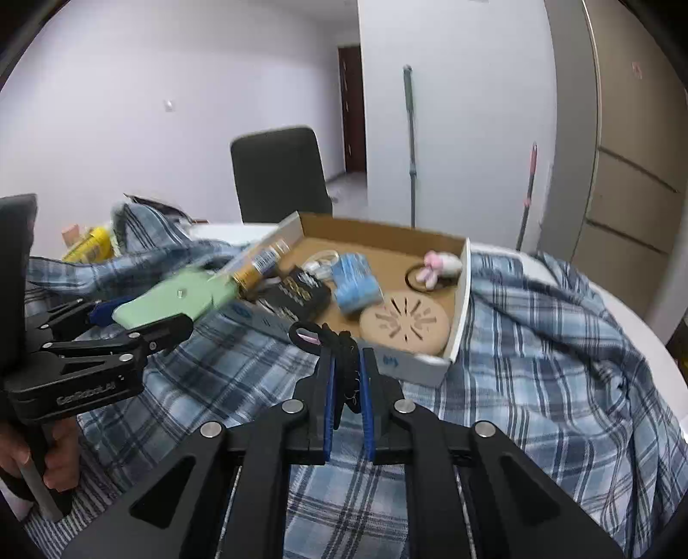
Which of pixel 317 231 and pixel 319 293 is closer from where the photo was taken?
pixel 319 293

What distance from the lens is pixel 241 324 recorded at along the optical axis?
0.263 m

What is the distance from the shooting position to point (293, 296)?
24.6 centimetres

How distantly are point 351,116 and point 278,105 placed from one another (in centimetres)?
160.7

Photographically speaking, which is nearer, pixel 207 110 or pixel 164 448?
pixel 164 448

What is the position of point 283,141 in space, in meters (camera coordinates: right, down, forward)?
(-0.227, -0.557, 0.881)

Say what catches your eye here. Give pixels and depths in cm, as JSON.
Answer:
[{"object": "pink plush toy", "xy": [438, 267], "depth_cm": 27.6}]

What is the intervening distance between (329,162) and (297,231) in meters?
3.538

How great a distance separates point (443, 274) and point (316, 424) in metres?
0.245

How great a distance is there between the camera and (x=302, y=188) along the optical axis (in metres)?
1.044

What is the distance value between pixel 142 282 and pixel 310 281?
0.241m

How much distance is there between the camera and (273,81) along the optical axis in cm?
200.9

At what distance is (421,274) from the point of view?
292 millimetres

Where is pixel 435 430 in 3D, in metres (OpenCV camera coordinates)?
(0.027, 0.041, 0.065)

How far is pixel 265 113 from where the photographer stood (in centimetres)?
209.4

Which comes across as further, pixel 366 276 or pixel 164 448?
pixel 366 276

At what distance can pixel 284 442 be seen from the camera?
63 mm

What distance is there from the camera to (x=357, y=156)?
3.775 m
